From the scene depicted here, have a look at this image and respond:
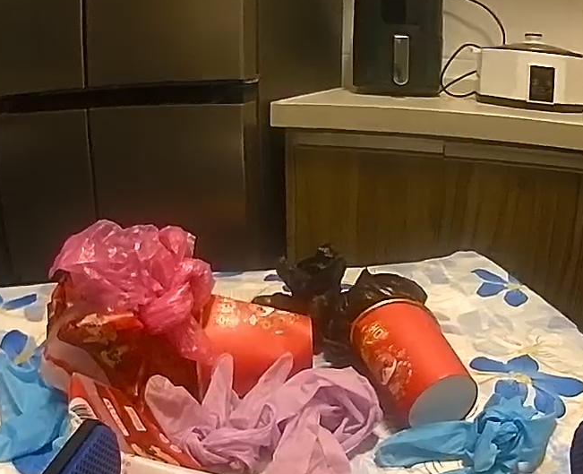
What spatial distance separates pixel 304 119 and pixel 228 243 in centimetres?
28.2

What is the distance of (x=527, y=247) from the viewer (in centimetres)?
101.2

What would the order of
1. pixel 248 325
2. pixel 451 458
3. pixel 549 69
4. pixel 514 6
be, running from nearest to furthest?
pixel 451 458, pixel 248 325, pixel 549 69, pixel 514 6

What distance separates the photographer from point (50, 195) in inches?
46.98

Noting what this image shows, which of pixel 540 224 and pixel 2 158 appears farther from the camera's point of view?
pixel 2 158

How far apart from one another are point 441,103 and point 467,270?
1.850ft

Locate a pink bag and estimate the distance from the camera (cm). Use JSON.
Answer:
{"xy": [140, 271], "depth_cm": 36.1}

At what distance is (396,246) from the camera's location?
3.619ft

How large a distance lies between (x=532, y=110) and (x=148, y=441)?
1.06 m

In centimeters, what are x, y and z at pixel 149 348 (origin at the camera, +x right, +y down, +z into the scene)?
(-9.5, 7.2, 35.4)

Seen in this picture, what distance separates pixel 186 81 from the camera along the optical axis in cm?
99.5

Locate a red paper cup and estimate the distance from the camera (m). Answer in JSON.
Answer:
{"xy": [413, 360], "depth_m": 0.349}

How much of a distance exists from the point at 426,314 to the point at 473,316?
193 millimetres

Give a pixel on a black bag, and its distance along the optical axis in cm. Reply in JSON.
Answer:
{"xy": [336, 288], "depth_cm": 46.3}

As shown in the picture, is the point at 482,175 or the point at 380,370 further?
the point at 482,175

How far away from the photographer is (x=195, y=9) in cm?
94.4

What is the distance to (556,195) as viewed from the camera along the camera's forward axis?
96.4 cm

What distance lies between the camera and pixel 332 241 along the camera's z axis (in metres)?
1.15

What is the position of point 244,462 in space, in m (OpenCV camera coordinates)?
(-0.030, 0.134, 0.312)

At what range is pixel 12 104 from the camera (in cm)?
117.3
